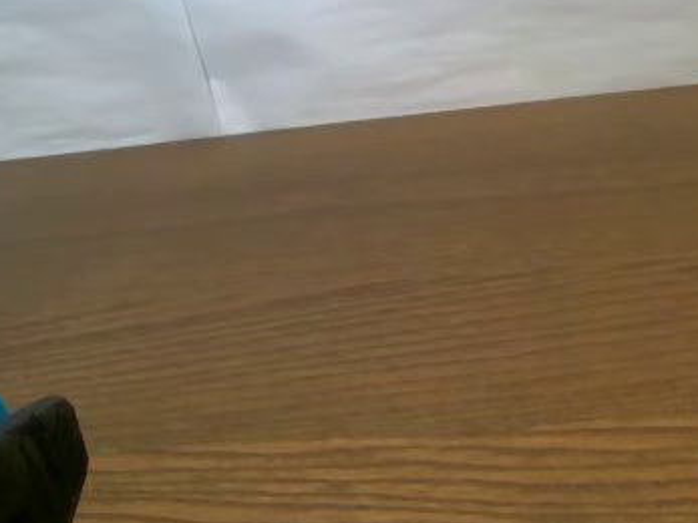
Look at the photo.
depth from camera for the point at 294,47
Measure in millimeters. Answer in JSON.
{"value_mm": 607}
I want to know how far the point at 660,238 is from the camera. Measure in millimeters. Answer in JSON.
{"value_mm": 407}
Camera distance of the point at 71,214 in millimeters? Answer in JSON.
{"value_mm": 587}
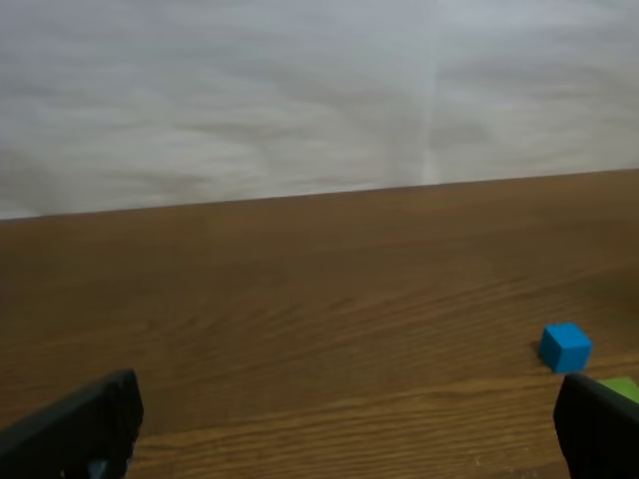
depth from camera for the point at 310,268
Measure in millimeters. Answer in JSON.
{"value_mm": 476}
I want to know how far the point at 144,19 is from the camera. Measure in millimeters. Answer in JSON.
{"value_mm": 515}
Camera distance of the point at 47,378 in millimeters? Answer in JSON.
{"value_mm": 347}
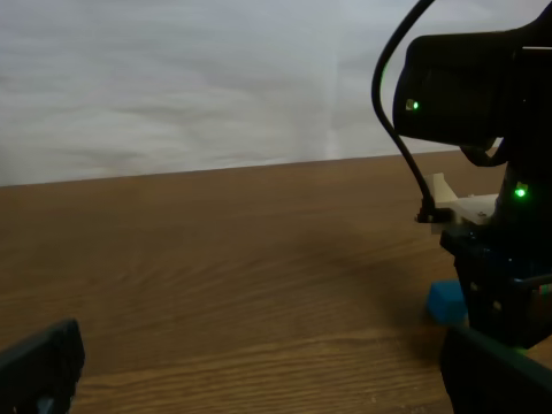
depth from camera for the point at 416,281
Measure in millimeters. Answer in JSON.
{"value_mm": 395}
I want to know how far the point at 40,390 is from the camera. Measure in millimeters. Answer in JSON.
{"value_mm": 81}
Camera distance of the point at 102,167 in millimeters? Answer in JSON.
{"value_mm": 598}
